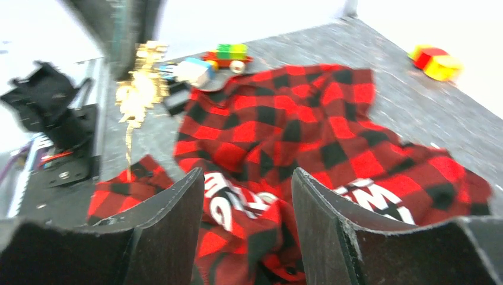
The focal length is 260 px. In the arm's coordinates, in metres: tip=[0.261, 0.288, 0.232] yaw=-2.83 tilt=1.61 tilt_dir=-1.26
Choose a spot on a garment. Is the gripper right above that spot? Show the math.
Garment: pixel (283, 121)
Going straight down, the gripper lands at: (252, 226)
Error right in the picture: about 0.054 m
Error up in the picture: about 0.246 m
Picture right, in the arm's axes = (cos(yaw), sin(yaw)) = (cos(-2.83), sin(-2.83)) = (-0.952, -0.307)
Picture up, in the arm's axes = (-sin(yaw), cos(yaw)) = (0.307, -0.952)
Move = error right * picture right + error up * picture up = 0.054 * (-0.952, -0.307) + 0.246 * (0.307, -0.952) = (0.024, -0.251) m
Goal = tip + move = (0.261, 0.288) + (0.024, -0.251) = (0.285, 0.037) m
Length of the move = sqrt(0.024^2 + (-0.251)^2) = 0.252 m
Lined up (within 0.02 m)? 0.252 >= 0.02, so no
